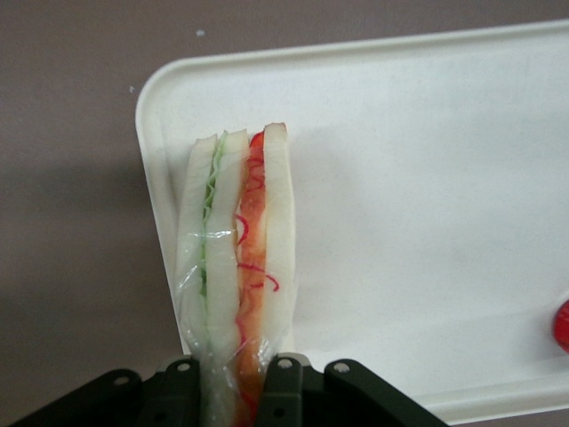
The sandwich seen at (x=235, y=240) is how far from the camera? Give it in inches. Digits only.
5.3
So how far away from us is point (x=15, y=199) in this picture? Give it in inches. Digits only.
8.3
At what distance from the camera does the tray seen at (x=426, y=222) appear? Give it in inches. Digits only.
9.1
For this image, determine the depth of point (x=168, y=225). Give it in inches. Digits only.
8.7
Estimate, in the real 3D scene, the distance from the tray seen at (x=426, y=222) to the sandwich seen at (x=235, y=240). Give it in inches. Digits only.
5.9
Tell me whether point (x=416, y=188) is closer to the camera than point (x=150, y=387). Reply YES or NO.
NO
